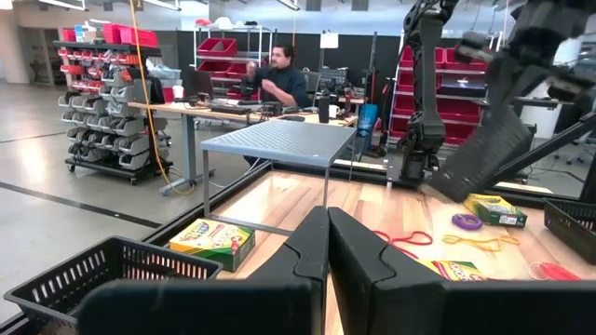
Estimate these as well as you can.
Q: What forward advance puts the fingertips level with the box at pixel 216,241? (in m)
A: 0.256 m
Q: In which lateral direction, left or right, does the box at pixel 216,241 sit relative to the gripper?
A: left
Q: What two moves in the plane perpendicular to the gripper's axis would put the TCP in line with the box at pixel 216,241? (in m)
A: left: 0.125 m and down: 0.176 m
